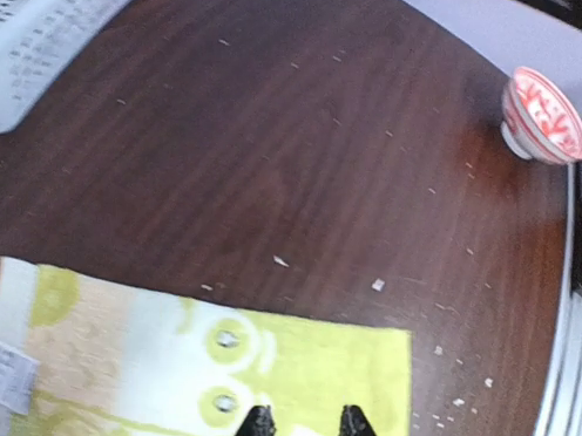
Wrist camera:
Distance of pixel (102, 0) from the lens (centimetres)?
24.1

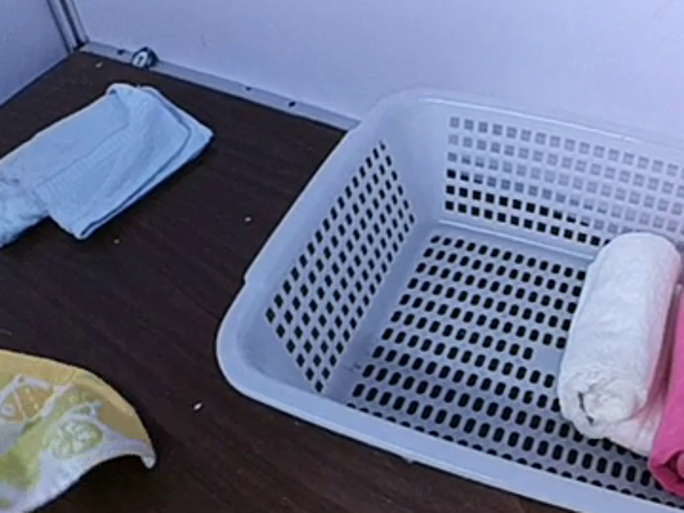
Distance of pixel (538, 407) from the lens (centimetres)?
38.7

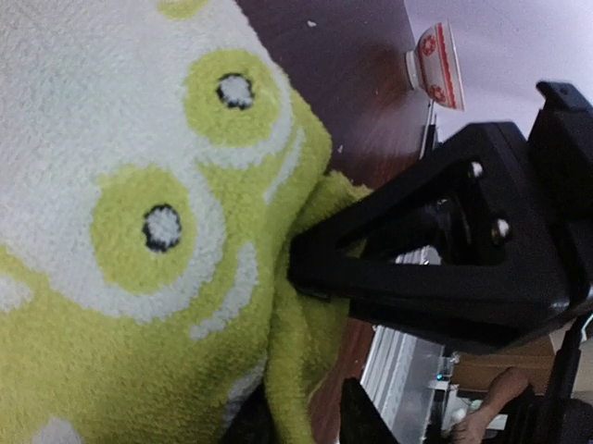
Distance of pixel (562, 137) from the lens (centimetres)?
6.3

